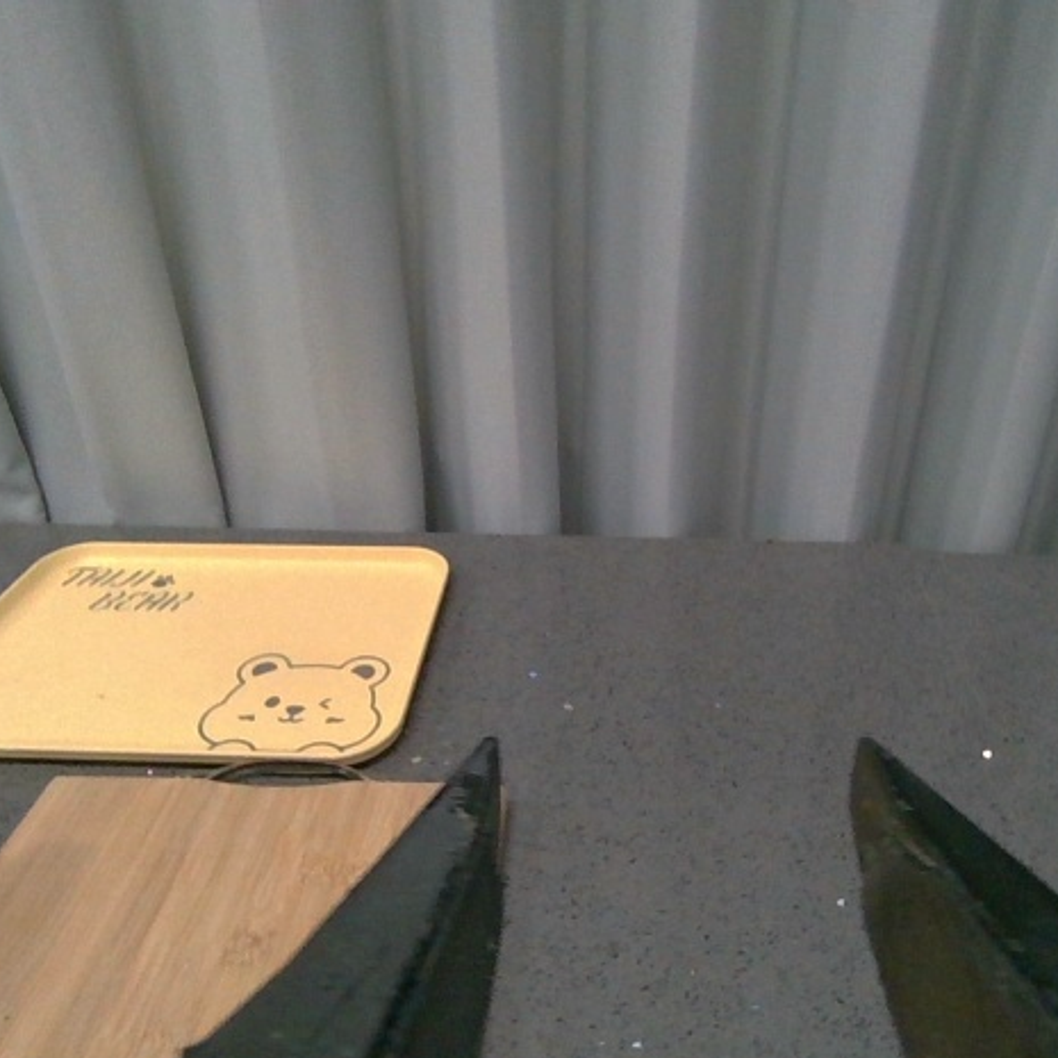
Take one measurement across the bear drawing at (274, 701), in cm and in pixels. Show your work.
True size: about 9.5 cm
Opposite edges: (220, 700), (374, 704)
Size in the image = sqrt((374 - 220)^2 + (704 - 700)^2) = 154 px
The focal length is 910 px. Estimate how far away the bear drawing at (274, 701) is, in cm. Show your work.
Depth = focal length * true size / size in the image = 910 * 9.5 / 154 = 56.1 cm
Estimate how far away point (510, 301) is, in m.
0.64
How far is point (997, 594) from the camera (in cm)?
65.7
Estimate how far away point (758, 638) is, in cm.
61.0
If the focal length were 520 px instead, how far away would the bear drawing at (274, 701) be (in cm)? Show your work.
Depth = focal length * true size / size in the image = 520 * 9.5 / 154 = 32.1 cm
